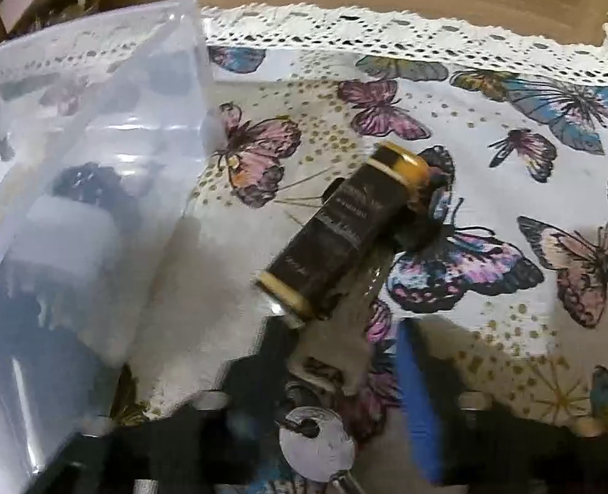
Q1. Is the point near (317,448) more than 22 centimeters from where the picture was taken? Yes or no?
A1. no

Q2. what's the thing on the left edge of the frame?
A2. a clear plastic container

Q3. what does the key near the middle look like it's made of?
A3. It looks like metal.

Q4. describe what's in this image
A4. A small dark bar-shaped item with gold ends lies by some keys on a butterfly-print cloth, with a clear plastic container on the left and blurry gripper parts at the bottom.

